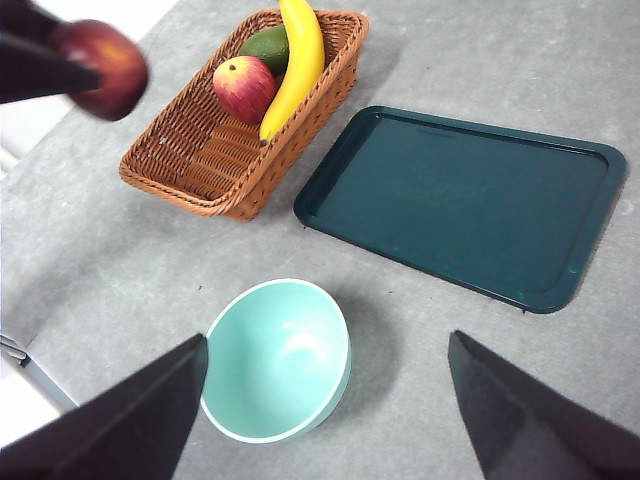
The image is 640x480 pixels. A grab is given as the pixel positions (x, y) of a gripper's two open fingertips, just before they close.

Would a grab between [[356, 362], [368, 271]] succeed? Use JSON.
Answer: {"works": false, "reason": "finger_hits_object"}

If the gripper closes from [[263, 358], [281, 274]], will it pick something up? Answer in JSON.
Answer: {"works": true}

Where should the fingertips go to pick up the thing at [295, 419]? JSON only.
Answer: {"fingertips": [[309, 343], [323, 272]]}

